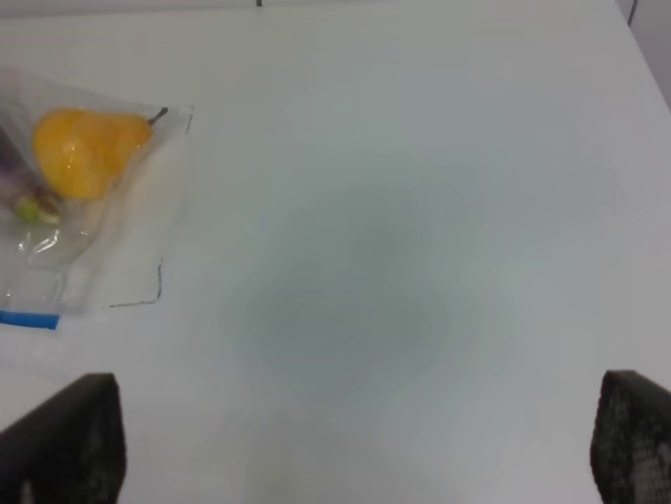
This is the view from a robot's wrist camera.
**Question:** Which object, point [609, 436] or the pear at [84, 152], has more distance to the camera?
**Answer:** the pear at [84, 152]

